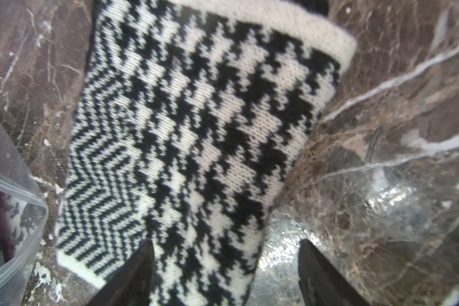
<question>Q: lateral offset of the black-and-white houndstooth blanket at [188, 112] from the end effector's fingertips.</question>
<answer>I'd say 0.023 m left.</answer>
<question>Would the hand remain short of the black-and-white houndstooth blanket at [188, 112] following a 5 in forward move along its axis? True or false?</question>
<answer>False.</answer>
